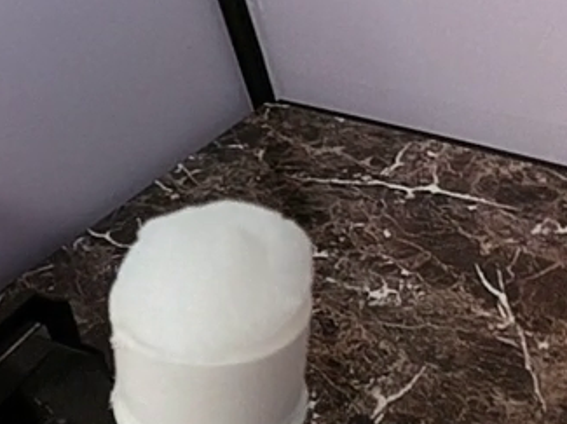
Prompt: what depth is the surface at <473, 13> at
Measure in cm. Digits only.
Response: 61

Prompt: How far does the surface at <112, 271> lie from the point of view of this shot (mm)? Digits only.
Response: 678

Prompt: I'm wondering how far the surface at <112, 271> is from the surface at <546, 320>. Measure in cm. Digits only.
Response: 47

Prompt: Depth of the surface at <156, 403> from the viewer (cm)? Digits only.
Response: 6

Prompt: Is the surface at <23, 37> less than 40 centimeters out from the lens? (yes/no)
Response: no

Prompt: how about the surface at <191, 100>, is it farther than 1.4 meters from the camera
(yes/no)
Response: no

